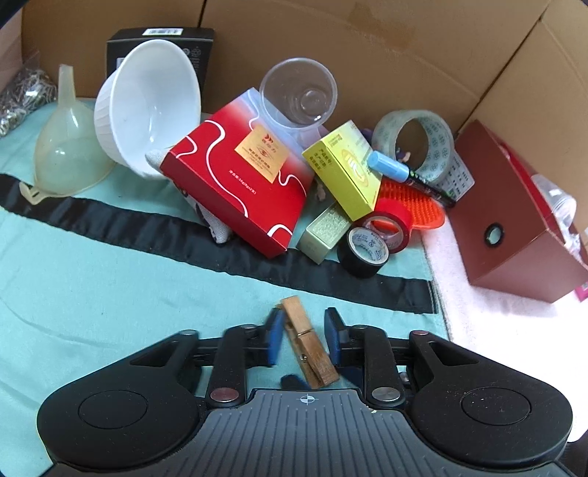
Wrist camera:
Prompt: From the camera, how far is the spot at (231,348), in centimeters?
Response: I'd say 8.4 centimeters.

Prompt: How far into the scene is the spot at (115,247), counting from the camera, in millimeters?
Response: Estimated at 155 millimeters.

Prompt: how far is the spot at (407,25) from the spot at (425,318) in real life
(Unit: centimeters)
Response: Somewhere around 28.7 centimeters.

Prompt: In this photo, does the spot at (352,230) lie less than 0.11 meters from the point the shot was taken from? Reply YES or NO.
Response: NO.

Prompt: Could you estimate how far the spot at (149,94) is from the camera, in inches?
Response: Maybe 7.4 inches.

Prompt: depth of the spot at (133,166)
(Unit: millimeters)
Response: That's 156 millimeters.

